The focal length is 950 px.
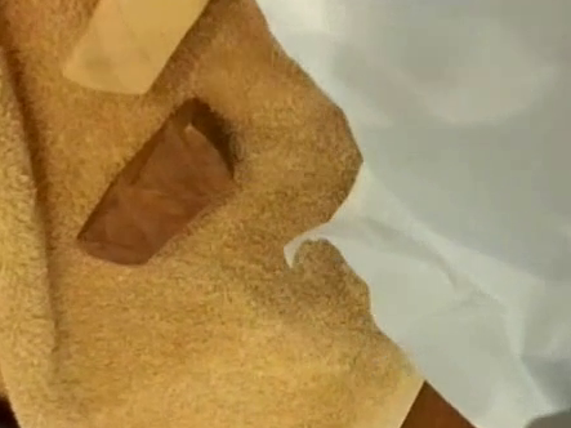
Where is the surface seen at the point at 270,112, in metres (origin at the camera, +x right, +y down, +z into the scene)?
(-0.004, -0.033, 0.314)

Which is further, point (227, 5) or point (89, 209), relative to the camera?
point (89, 209)

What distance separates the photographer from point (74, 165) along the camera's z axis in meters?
0.351

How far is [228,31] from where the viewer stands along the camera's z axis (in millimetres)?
298

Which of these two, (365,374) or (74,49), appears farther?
(365,374)

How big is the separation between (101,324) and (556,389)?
266mm

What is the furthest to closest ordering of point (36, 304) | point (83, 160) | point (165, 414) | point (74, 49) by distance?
point (165, 414), point (36, 304), point (83, 160), point (74, 49)

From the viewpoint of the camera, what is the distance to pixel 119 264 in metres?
0.344

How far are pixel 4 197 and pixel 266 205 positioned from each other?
85 mm

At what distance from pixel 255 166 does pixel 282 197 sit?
1.5 cm

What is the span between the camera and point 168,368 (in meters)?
0.412

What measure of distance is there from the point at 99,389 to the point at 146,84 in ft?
0.618

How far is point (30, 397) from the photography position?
16.09 inches

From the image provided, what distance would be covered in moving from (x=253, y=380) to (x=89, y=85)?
0.160 meters

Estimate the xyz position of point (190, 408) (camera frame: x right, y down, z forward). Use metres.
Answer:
(-0.041, 0.086, 0.426)

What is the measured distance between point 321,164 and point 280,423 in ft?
0.487

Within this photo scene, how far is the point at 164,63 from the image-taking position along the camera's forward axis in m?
0.285

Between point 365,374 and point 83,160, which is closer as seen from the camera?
point 83,160

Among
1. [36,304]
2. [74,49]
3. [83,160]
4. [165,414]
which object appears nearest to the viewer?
[74,49]

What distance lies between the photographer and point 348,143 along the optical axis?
0.314m

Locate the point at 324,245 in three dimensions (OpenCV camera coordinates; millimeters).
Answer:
(14, 12, 348)

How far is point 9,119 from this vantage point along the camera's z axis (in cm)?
32.1

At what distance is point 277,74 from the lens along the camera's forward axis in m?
0.304
